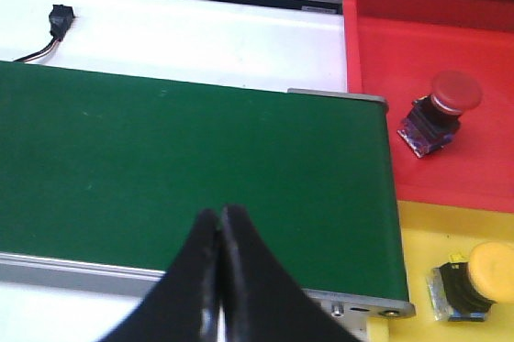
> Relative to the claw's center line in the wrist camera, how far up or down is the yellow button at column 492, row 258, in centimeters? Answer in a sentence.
Move 10.5 cm down.
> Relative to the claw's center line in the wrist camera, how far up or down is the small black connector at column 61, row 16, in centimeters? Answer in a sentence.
Move 0.9 cm up.
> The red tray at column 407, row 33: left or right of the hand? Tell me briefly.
Right, as far as I can tell.
